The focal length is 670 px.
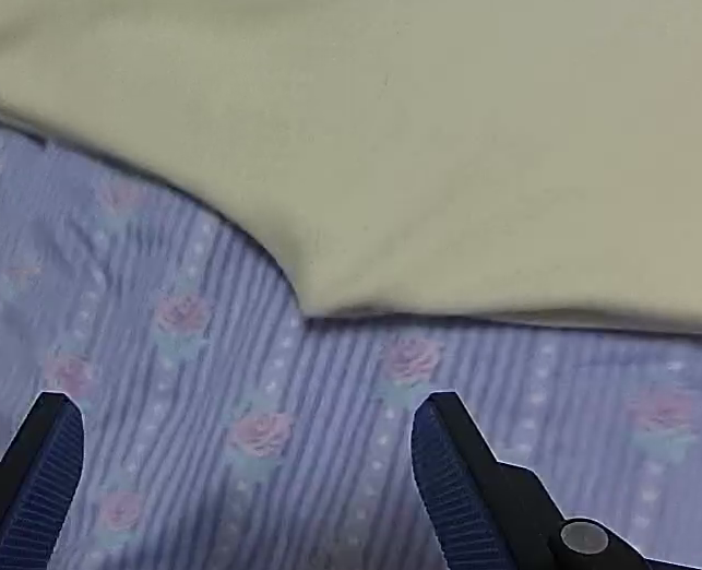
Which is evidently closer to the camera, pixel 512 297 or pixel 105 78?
pixel 512 297

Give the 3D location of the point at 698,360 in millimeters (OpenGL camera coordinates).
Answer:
(126, -29, -219)

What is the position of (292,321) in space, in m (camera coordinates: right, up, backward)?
(-0.022, -0.014, -0.256)

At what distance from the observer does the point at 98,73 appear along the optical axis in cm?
29.3

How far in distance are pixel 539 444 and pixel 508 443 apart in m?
0.011

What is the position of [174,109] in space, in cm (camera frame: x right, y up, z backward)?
(-7.7, 7.6, -27.9)

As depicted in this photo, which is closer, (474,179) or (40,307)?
(474,179)

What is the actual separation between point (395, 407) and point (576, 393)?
6.5 centimetres

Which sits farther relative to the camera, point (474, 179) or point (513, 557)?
point (474, 179)

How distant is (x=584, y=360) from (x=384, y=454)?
78mm

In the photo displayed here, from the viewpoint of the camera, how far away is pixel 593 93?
0.804 feet

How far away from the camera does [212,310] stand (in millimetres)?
264

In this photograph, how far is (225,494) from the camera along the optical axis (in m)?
0.241

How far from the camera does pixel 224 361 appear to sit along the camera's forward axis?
25.6 centimetres

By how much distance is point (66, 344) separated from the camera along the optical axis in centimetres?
27.3

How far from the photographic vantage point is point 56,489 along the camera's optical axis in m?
0.094

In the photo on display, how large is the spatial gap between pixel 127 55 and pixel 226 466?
194mm

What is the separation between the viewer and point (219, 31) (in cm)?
28.9

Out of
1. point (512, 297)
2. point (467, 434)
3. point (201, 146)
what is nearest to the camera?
point (467, 434)

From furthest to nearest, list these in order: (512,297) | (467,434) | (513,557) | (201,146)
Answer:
(201,146)
(512,297)
(467,434)
(513,557)

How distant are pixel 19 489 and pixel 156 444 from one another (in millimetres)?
176

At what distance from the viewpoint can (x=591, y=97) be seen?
24.5cm
